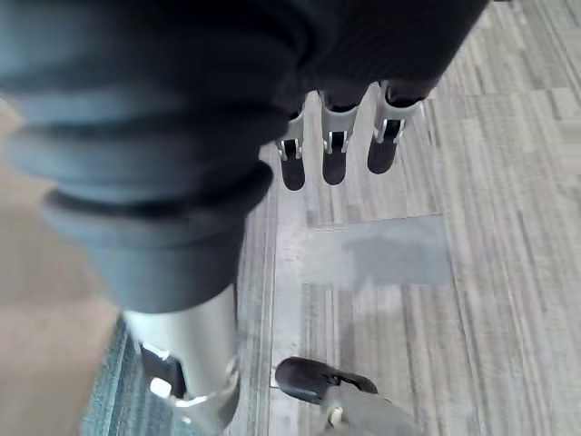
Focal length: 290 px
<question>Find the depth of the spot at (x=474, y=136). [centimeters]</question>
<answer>Approximately 61.6 cm</answer>
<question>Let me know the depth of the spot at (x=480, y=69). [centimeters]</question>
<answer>Approximately 67.2 cm</answer>
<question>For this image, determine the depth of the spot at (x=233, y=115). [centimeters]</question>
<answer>Approximately 6.4 cm</answer>
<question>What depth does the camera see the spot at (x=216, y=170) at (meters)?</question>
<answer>Approximately 0.068 m</answer>
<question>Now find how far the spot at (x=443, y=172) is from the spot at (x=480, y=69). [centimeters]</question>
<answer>Approximately 29.5 cm</answer>
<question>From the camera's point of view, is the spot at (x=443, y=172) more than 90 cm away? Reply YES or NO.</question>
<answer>NO</answer>
